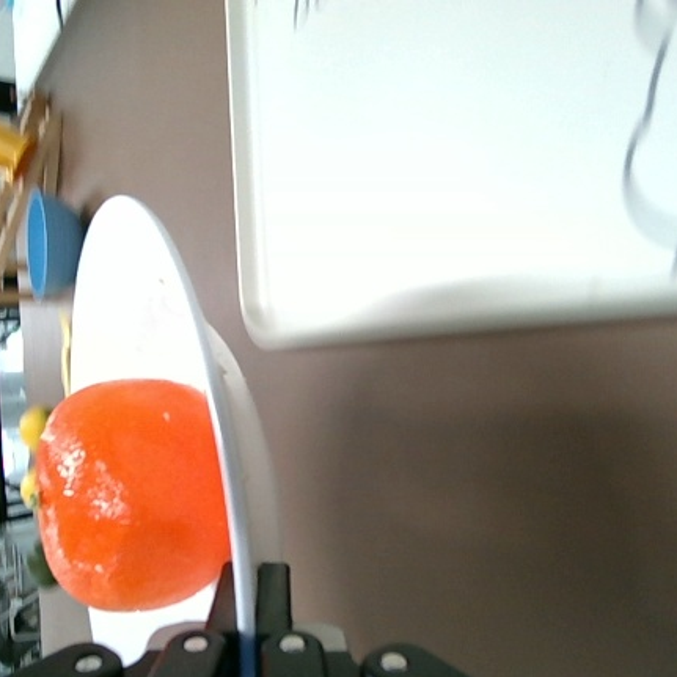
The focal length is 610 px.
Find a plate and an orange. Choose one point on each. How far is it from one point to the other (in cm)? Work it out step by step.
Plate: at (142, 325), depth ≈ 23.2 cm
Orange: at (131, 514), depth ≈ 15.7 cm
Difference across the image ≈ 5.8 cm
Depth difference = 23.2 - 15.7 = 7.5 cm
Total distance = √(difference across the image² + depth difference²) = √(5.8² + 7.5²) = 9.5 cm
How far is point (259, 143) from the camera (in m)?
0.38
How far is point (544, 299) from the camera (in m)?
0.22
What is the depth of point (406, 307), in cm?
28.0
